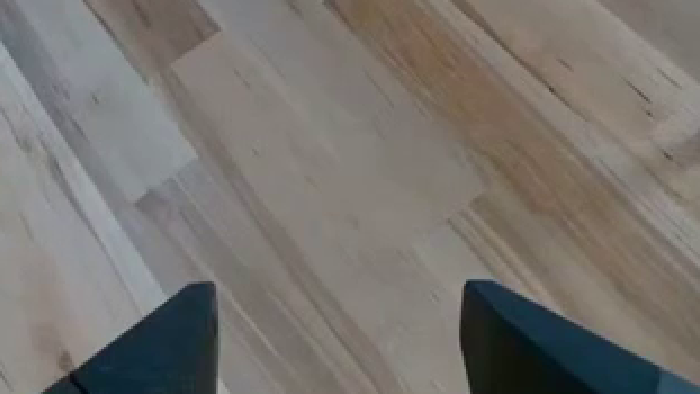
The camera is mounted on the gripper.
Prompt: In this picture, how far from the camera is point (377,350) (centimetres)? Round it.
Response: ~27 cm

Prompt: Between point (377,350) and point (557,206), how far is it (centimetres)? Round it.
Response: ~9 cm

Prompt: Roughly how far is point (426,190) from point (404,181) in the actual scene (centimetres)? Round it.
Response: ~1 cm

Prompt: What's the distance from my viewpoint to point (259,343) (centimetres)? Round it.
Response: ~28 cm

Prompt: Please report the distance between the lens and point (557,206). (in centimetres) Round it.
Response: ~29 cm

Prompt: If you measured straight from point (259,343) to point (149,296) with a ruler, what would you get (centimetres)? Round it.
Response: ~5 cm

